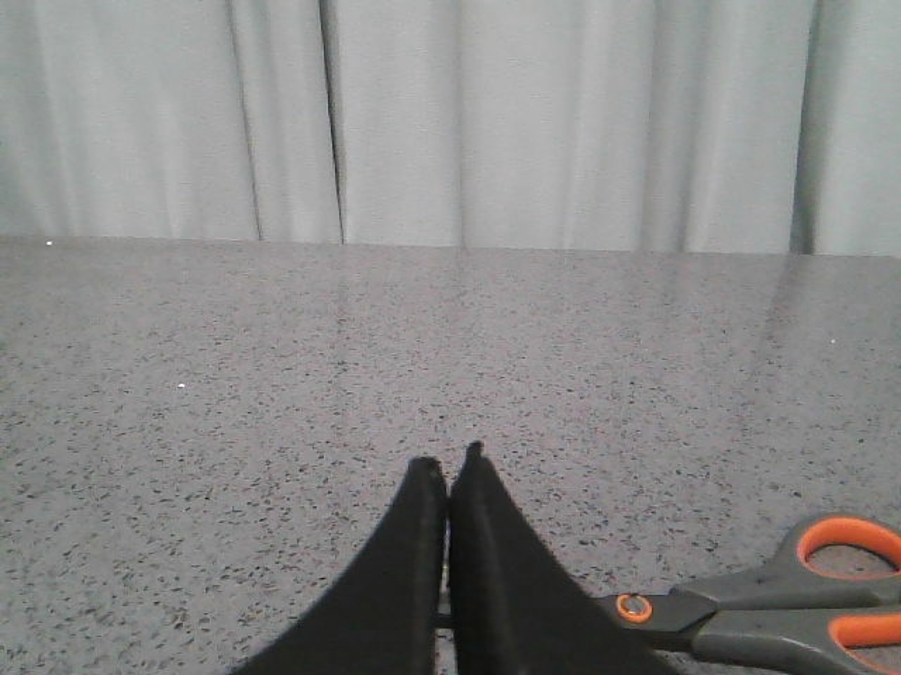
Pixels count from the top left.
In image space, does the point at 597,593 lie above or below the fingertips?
Below.
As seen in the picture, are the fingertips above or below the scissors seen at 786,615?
Above.
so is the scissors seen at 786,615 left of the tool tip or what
No.
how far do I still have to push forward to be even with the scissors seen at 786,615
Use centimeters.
6.8cm.
